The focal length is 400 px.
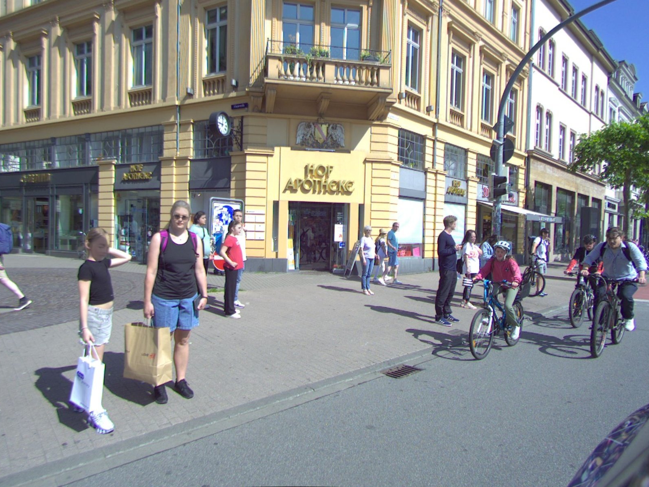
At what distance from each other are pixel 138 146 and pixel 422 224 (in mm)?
11830

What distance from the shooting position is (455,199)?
56.6 feet

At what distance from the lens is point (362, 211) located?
46.6 feet

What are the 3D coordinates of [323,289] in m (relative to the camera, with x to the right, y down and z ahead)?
(-0.03, 1.12, 10.13)

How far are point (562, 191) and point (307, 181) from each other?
2129 cm

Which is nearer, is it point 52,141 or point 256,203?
point 256,203

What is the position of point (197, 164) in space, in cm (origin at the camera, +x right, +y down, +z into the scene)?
(-448, -266, 1386)

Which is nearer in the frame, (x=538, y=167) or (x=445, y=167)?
(x=445, y=167)

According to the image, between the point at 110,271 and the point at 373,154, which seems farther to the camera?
the point at 373,154

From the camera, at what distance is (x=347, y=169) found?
13519 millimetres

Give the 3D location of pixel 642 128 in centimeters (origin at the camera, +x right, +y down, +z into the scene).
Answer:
(1414, -493, 1904)

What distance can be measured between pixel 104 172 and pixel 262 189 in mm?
7230

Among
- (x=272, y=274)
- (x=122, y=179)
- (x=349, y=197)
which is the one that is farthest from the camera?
(x=122, y=179)

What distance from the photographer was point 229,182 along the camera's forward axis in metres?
13.4

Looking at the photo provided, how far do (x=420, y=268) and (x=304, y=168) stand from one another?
5.83 metres

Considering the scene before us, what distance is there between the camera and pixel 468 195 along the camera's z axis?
1803 cm

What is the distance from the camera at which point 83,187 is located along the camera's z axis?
16083 millimetres

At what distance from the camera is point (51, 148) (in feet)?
55.4

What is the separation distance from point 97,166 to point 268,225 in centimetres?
827

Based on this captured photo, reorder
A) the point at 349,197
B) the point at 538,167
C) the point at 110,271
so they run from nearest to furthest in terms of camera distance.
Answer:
the point at 110,271 < the point at 349,197 < the point at 538,167

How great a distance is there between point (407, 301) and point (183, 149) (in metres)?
9.64

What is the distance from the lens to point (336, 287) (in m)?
10.6

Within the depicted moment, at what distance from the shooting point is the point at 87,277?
297 cm
